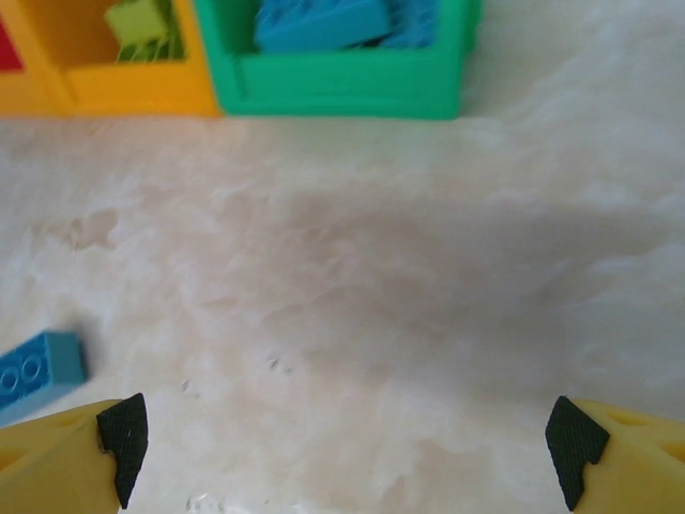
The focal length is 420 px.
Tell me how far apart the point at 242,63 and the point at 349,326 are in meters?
0.136

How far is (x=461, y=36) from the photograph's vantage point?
0.164 metres

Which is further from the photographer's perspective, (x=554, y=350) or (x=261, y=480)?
(x=261, y=480)

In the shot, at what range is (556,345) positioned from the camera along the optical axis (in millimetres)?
169

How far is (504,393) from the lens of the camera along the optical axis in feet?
0.558

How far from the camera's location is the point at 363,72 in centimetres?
18.4

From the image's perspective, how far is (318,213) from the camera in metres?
0.220

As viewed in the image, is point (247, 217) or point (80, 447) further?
point (247, 217)

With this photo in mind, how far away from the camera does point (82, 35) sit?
0.842 feet

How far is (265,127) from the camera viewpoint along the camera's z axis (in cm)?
24.6

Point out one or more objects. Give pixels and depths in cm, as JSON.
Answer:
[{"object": "green bin", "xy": [344, 91], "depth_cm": 19.1}]

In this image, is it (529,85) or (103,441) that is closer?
(103,441)

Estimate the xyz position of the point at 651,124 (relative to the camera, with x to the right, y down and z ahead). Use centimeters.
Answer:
(13.3, -5.9, 18.0)

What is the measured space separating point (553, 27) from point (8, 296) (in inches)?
14.27

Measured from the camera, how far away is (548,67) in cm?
20.1

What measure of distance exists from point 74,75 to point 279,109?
136 mm

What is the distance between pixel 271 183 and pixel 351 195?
1.91 inches

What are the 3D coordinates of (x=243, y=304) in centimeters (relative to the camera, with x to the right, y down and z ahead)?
(-5.2, 2.2, 21.9)
